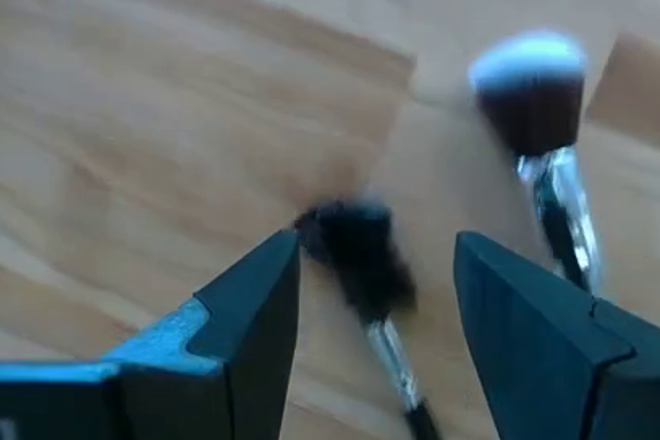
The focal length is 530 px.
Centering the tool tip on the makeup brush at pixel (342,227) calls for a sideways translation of 0.4 inches to the left.
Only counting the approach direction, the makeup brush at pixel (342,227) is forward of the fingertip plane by 0.5 inches.
